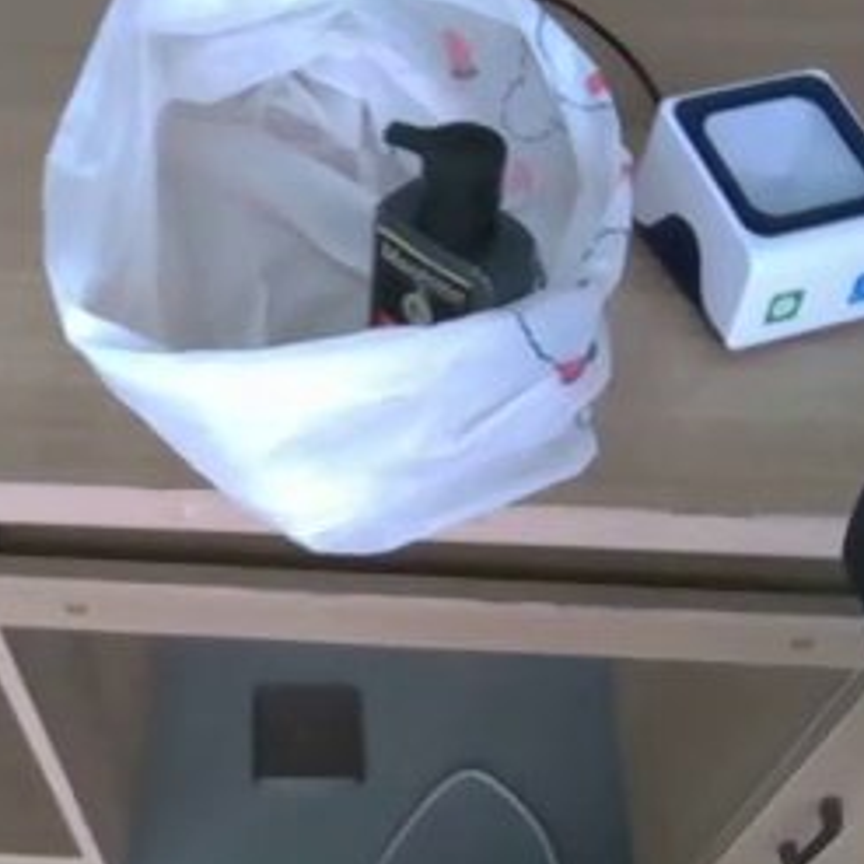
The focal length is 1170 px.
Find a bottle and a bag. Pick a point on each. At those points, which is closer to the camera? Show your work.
Bottle: at (456, 250), depth ≈ 44.1 cm
Bag: at (292, 36), depth ≈ 60.7 cm
Compare the depths: 44.1 < 60.7
Answer: bottle
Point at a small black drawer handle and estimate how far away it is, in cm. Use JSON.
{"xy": [799, 855], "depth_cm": 84.0}
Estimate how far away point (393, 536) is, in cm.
46.8
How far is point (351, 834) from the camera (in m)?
1.163
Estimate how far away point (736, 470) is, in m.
0.509
